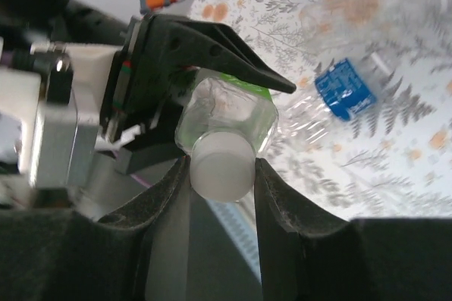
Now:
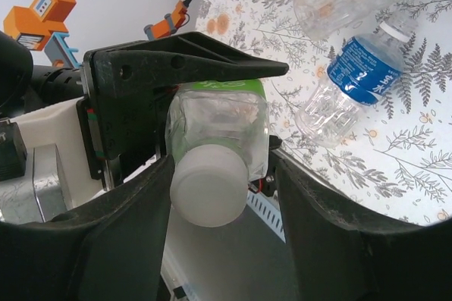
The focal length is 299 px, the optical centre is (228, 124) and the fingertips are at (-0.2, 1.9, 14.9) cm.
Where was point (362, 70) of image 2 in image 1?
[347, 89]
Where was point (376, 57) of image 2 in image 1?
[362, 80]
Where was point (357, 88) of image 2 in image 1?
[338, 103]
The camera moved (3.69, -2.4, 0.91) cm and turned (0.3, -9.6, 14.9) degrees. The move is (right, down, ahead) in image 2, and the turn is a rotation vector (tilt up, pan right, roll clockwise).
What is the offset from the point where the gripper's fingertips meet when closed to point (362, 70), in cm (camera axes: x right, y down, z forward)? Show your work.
In image 1: (347, 89)
Lens distortion: small
Without the rotation = (347, 89) rotated by (-0.3, 9.6, -14.9) degrees = (395, 49)
Shift in x = 395 - 362 = 33 px
Pixels from centre = 395 - 228 = 167 px
Depth = (focal length * move right - pixels from centre * move ahead) / shift = (299 * 3.69 - 167 * 0.91) / 33 = (1103.31 - 151.97) / 33 = 951.34 / 33 = 28.8 cm
Right of the camera = (x - centre x) * depth / focal length = (362 - 228) * 28.8 / 299 = 12.9 cm
Down from the camera = (y - centre y) * depth / focal length = (70 - 124) * 28.8 / 299 = -5.2 cm
From the fingertips = (right, down, depth) - fingertips = (12.9, -5.2, 28.8) - (-0.2, 1.9, 14.9) = (13.1, -7.1, 13.9) cm
Between the fingers? no
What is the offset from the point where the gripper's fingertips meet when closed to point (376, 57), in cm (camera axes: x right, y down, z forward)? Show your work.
In image 1: (362, 80)
Lens distortion: small
Without the rotation = (362, 80) rotated by (-0.3, 9.6, -14.9) degrees = (409, 35)
Shift in x = 409 - 376 = 33 px
Pixels from centre = 409 - 228 = 181 px
Depth = (focal length * move right - pixels from centre * move ahead) / shift = (299 * 3.69 - 181 * 0.91) / 33 = (1103.31 - 164.71) / 33 = 938.6 / 33 = 28.4 cm
Right of the camera ≈ 14.3 cm
Down from the camera ≈ -6.4 cm
From the fingertips = (right, down, depth) - fingertips = (14.3, -6.4, 28.4) - (-0.2, 1.9, 14.9) = (14.5, -8.3, 13.5) cm
Between the fingers? no
